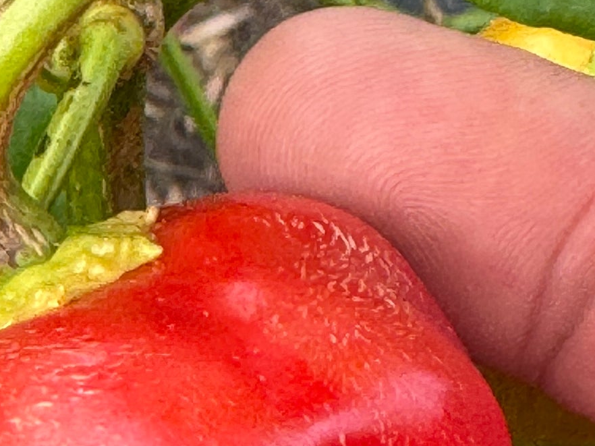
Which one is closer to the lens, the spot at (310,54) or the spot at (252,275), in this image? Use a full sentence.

The spot at (310,54) and the spot at (252,275) differ in depth, and the closer of them is the spot at (252,275).

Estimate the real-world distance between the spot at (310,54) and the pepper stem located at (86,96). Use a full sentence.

Taking depth into account, the spot at (310,54) and the pepper stem located at (86,96) are 3 cm apart.

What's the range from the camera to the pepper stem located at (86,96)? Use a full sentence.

The camera is separated from the pepper stem located at (86,96) by 19 cm.

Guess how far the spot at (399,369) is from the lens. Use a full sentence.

The distance from the camera to the spot at (399,369) comes out to 18 cm.

